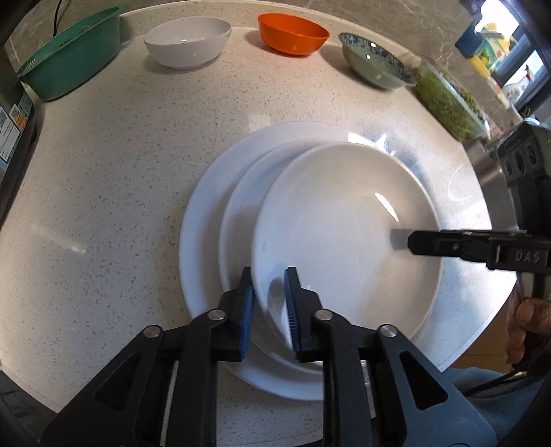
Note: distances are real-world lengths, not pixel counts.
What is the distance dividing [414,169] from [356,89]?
6.93 inches

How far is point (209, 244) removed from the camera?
5.69 inches

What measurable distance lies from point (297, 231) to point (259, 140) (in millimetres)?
88

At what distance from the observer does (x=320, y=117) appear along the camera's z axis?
246mm

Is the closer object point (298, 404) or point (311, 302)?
point (311, 302)

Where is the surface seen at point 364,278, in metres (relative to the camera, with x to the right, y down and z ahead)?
(0.079, 0.043, 0.155)

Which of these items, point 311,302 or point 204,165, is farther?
point 204,165

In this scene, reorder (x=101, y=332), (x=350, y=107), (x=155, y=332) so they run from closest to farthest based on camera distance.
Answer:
1. (x=155, y=332)
2. (x=101, y=332)
3. (x=350, y=107)

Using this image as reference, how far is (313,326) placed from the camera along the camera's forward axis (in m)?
0.072

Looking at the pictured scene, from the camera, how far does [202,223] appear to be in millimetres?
149

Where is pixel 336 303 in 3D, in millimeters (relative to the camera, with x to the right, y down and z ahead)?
(52, 57, 143)

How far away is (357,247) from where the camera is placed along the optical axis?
0.521ft

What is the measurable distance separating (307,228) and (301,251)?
17 millimetres

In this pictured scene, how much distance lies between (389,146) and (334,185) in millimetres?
196

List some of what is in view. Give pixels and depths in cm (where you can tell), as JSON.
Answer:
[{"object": "speckled counter", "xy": [120, 172]}, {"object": "empty orange bowl", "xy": [292, 32]}, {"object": "large plate", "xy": [203, 206], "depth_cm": 15.3}, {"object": "blue-rimmed bowl", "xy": [375, 61]}, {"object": "top plate", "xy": [344, 237], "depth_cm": 15.7}, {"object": "empty white bowl", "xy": [187, 41]}]

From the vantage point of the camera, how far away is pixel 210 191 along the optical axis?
6.21 inches

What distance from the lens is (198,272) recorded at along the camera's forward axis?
0.137m

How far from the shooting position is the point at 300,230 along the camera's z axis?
0.476 ft
